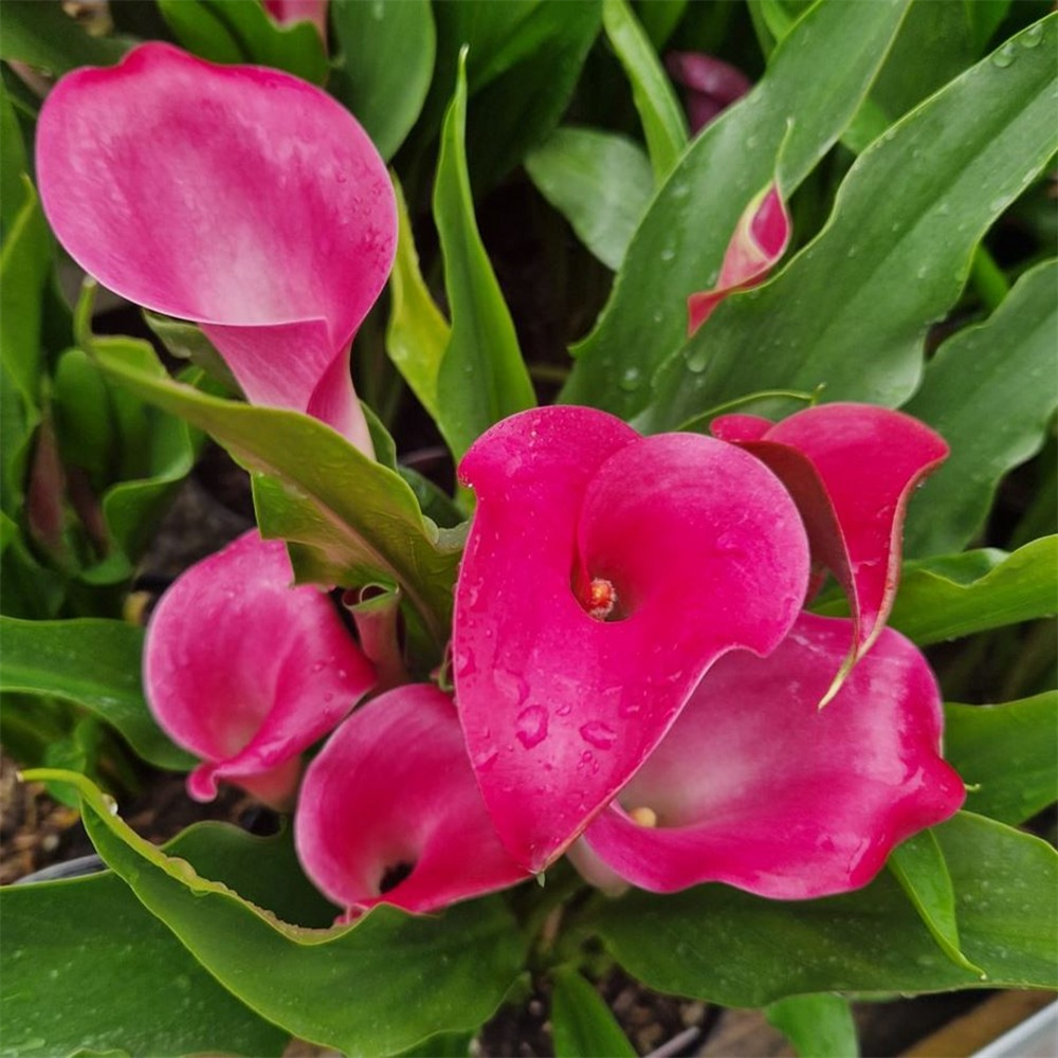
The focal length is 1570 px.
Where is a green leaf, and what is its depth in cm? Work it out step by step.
Location: (472, 306)
Edge pixels: (459, 68), (481, 433)
Apparent size = √((481 − 459)² + (433 − 68)²) = 366 px
Physical size ≈ 10.1 cm
Distance from the camera = focal length × physical size / apparent size = 1570 × 10.1 / 366 = 43.3 cm
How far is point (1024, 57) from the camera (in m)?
0.411
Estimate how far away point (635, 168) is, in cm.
53.4
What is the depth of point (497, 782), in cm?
29.8
